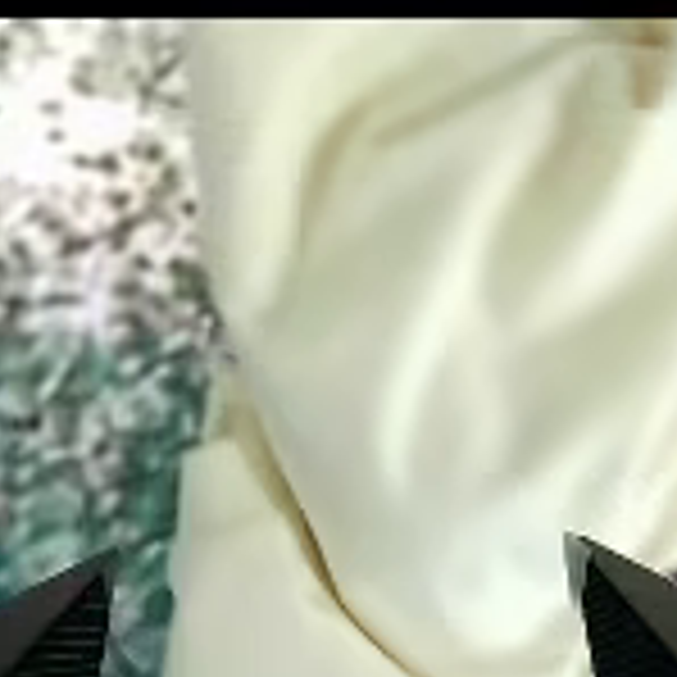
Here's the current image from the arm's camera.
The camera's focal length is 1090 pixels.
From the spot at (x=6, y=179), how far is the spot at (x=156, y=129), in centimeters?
3.9 centimeters

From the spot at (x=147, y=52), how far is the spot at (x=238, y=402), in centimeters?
9.5 centimeters

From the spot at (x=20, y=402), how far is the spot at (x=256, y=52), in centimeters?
10.7 centimeters

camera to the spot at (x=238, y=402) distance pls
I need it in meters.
Roughly 0.304 meters from the viewpoint.

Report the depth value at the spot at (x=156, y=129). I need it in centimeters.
Depth: 27.9 centimeters.

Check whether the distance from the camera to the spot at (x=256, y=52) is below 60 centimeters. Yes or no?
yes

